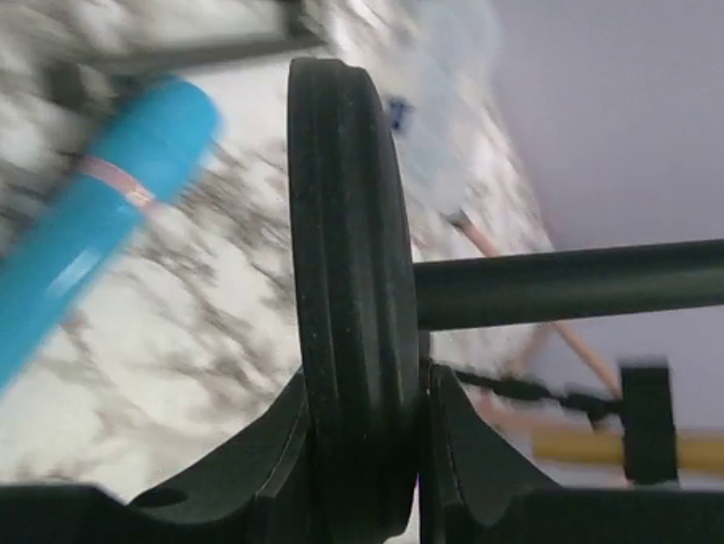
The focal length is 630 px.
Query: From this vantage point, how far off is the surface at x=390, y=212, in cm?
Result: 10.5 cm
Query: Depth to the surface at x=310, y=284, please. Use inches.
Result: 3.9 in
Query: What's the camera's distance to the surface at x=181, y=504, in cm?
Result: 6.8 cm
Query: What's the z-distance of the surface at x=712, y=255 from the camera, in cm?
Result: 15.3 cm
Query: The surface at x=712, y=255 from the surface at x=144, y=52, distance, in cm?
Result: 27.6 cm
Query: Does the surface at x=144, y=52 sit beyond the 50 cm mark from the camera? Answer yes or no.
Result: No
